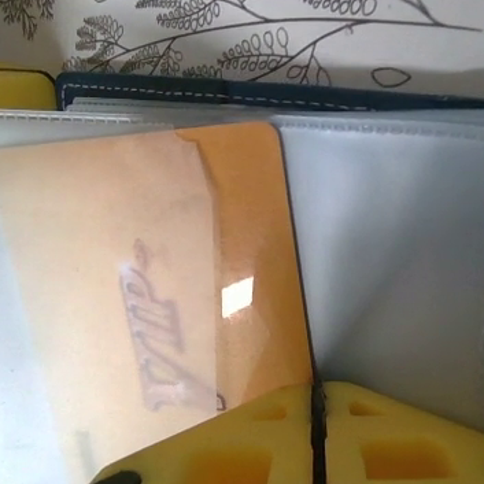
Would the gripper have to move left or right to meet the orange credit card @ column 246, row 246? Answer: left
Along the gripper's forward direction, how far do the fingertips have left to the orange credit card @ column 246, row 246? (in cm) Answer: 0.9 centimetres
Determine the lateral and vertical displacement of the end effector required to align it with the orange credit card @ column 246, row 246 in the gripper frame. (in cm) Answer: 1.2 centimetres left, 2.7 centimetres up
